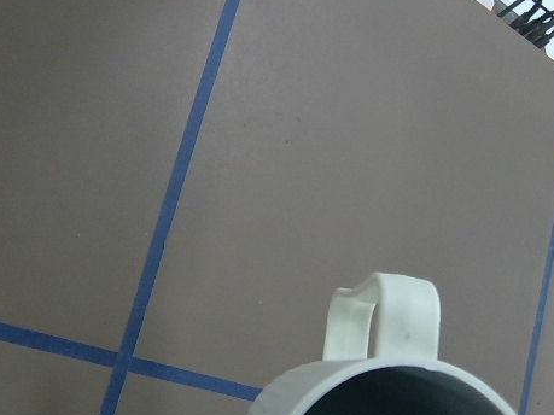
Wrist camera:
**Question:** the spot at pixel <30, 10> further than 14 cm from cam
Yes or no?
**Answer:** Yes

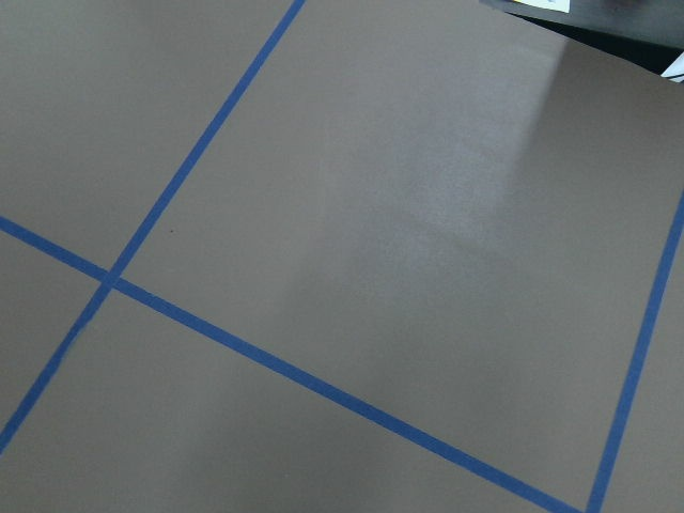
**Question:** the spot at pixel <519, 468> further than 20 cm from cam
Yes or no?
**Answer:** Yes

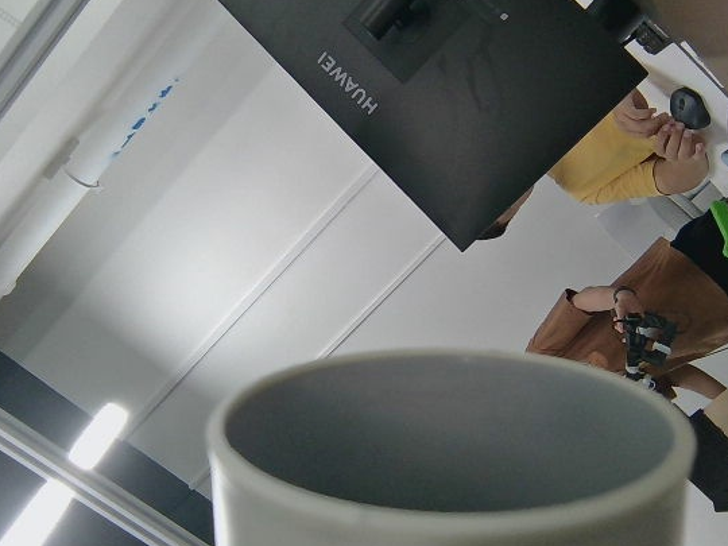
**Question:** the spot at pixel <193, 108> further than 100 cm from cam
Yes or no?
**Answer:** Yes

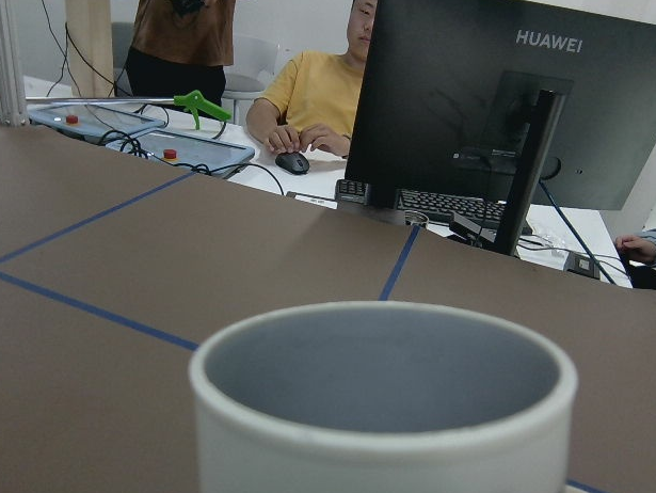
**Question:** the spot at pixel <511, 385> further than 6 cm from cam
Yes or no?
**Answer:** Yes

